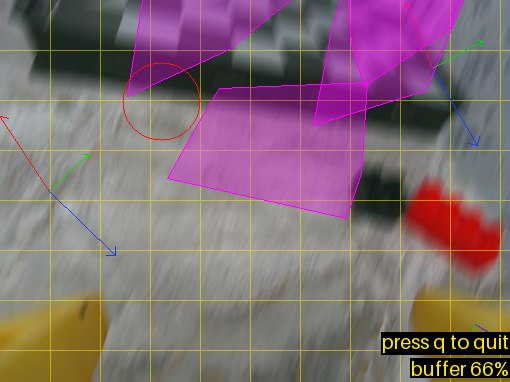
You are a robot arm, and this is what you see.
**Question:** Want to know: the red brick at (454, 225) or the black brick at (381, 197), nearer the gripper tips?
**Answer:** The black brick

